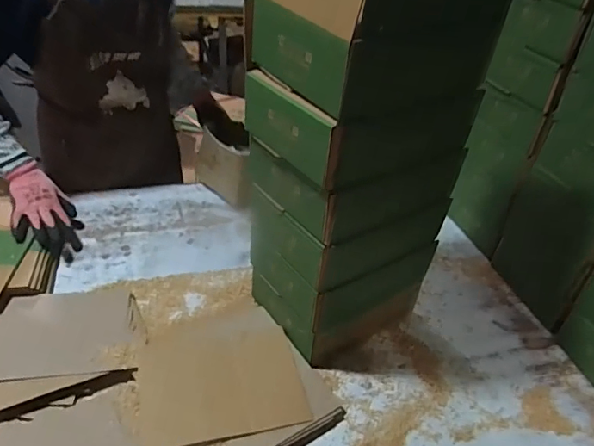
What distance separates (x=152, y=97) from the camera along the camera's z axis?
1075mm

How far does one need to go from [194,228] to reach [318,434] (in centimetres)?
54.2

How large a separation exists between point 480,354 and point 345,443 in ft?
1.03

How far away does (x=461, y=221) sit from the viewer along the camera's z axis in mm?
1136

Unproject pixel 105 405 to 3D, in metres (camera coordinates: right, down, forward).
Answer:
(-0.280, 0.268, 0.708)

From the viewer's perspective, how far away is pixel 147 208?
1.11m

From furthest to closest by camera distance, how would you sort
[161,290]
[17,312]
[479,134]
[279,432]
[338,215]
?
[479,134] > [161,290] > [17,312] > [279,432] > [338,215]

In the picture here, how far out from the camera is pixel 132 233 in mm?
1037

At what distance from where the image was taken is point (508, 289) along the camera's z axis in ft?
3.30

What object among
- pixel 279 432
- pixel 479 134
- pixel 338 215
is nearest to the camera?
pixel 338 215

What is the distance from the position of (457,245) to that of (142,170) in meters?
0.78

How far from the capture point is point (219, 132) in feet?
4.03

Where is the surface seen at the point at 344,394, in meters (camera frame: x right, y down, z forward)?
(0.076, 0.274, 0.771)

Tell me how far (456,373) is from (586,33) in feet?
1.93

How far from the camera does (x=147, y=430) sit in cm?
67.8

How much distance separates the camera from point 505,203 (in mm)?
990

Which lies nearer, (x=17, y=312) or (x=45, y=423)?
(x=45, y=423)

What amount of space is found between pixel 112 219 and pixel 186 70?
410 mm

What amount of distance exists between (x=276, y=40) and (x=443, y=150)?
26.6cm

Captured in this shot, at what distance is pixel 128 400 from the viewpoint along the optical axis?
2.333 ft

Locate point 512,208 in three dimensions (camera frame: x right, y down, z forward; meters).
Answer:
(0.432, -0.028, 0.970)

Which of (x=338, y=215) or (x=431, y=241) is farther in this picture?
(x=431, y=241)

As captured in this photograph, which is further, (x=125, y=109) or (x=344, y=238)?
(x=125, y=109)
